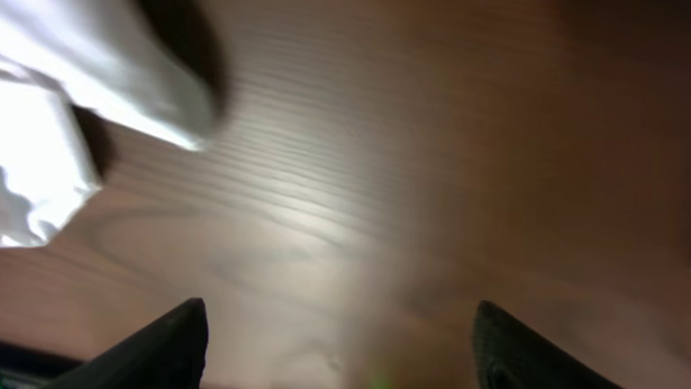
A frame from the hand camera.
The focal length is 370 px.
Distance from camera to pixel (638,318): does it exceed 10 centimetres? Yep
pixel (680,208) or pixel (657,360) nearer to camera Pixel (680,208)
I need to know if pixel (618,232) is closer than 10 centimetres to the camera. Nope
Are the camera and pixel (220,358) separated by more than 22 centimetres? Yep
Between pixel (451,106) and pixel (216,172), how much farther out is the latter, in centimeters? Spell it out. Three centimetres
